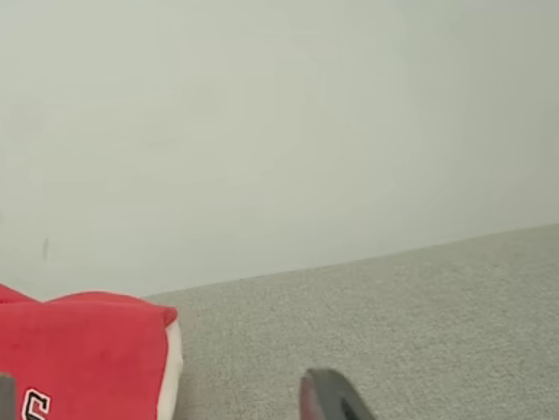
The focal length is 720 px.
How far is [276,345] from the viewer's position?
0.367 meters

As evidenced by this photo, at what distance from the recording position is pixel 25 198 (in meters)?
0.614

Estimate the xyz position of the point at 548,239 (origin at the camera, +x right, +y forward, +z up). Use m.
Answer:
(0.175, 0.496, -0.022)

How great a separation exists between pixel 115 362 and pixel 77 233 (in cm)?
38.2

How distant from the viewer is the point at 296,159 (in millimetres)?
639

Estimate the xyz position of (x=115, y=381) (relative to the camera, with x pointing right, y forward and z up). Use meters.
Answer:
(-0.062, 0.259, -0.064)

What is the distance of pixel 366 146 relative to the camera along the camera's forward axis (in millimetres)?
644

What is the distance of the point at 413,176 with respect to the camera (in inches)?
25.83

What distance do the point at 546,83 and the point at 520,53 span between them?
0.035 m

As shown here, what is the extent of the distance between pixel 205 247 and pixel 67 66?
0.189m

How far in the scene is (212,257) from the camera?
2.129 feet

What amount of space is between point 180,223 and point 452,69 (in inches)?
10.07

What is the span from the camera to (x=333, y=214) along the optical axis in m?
0.654

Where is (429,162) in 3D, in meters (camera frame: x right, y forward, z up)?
(0.127, 0.655, 0.037)

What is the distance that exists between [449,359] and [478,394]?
0.101 feet

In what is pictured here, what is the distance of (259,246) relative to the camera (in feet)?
2.139

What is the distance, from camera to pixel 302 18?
0.614m
